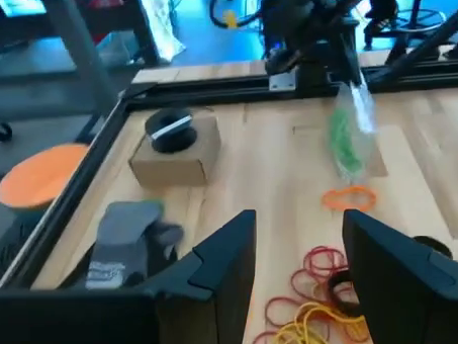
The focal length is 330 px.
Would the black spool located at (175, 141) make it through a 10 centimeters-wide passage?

Yes.

